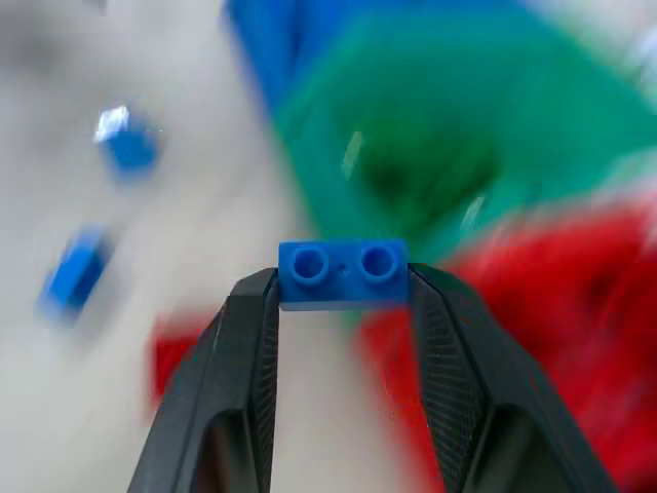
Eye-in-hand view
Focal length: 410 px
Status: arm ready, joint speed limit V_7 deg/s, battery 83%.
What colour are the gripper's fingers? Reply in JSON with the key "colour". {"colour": "black"}
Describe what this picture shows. A gripper with two dark fingers holds a small blue block above a pale surface, with blurry blue, green and red items in the background.
distance from camera to point (73,305) (cm)? Digits only. 17
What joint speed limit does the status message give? The joint speed limit is V_7 deg/s.
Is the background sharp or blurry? Blurry and out of focus.
please estimate depth for the small blue block located at (344,273)
(in cm) Digits only. 10
